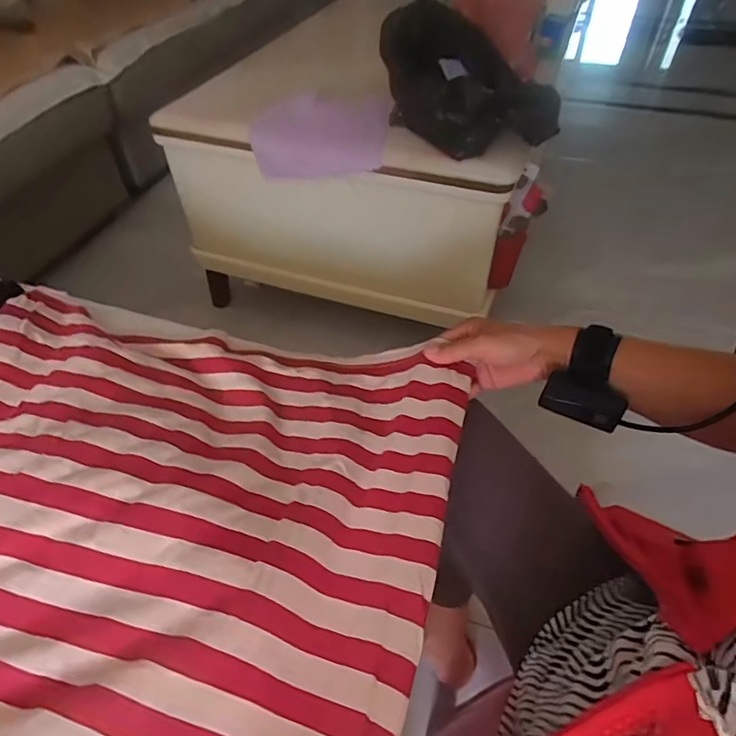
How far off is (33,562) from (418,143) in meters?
0.79

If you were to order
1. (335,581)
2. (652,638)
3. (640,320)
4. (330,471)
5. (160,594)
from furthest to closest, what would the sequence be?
(640,320) → (330,471) → (335,581) → (160,594) → (652,638)

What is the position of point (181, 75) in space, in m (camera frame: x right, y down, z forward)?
(-0.580, -0.913, 1.614)

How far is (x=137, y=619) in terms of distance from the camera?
0.37 meters

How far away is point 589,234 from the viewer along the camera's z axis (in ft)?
4.96

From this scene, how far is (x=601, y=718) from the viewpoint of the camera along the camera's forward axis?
29.1 centimetres

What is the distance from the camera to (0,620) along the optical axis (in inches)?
14.76

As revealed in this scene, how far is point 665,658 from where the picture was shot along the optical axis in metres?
0.27

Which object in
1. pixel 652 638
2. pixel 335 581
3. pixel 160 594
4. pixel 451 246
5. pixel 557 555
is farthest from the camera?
pixel 451 246

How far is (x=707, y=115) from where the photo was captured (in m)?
2.00

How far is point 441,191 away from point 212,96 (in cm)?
121.7

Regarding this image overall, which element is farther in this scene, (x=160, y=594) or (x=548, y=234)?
(x=548, y=234)

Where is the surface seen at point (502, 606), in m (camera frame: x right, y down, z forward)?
(0.140, 0.248, 0.540)

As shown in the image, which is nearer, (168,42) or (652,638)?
(652,638)

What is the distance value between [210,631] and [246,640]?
0.088ft

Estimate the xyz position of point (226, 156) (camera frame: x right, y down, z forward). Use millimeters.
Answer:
(-254, -382, 933)

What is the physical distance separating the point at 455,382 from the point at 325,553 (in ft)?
0.65

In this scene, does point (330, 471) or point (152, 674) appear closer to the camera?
point (152, 674)

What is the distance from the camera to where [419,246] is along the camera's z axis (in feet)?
3.25

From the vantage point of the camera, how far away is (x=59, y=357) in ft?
1.72

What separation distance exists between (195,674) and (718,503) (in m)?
0.80

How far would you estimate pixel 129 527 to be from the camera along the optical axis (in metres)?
0.41

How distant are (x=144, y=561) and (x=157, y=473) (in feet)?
0.24
